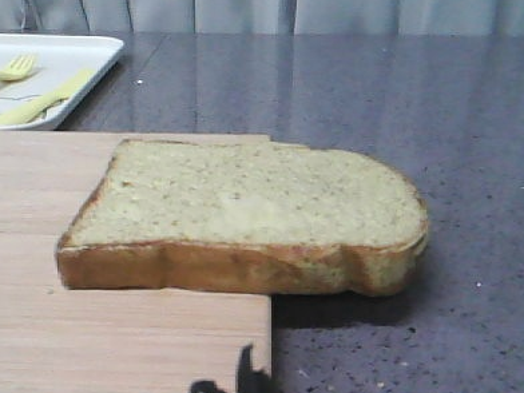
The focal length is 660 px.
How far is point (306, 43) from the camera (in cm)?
69.5
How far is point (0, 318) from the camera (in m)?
0.234
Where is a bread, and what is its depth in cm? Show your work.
Pixel: (243, 217)
Edge pixels: (80, 210), (429, 222)
Span in pixels = sqrt((429 - 80)**2 + (222 - 210)**2) = 349 px
Physical span ~ 14.1 cm
Depth = focal length * physical span / span in pixels = 660 * 14.1 / 349 = 26.7 cm
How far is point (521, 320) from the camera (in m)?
0.260
